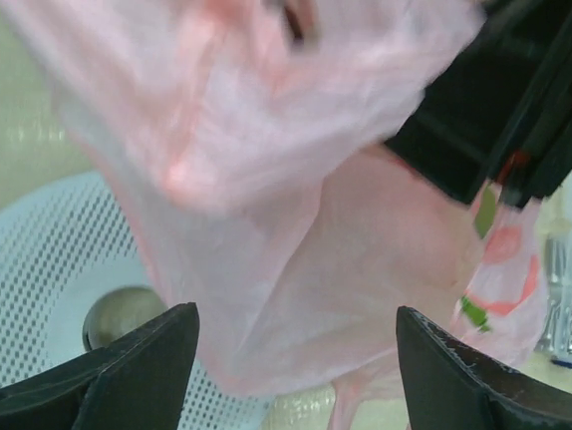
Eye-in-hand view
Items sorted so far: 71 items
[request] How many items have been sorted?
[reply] 71 items
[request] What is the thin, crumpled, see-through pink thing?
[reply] A plastic bag
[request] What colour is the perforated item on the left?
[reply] It is white.
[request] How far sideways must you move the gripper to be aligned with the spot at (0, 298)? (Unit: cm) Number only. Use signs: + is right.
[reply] -16.8
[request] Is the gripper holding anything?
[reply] No, there is nothing between the gripper's jaws.
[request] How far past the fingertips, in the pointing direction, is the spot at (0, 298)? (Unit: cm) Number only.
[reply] 5.3
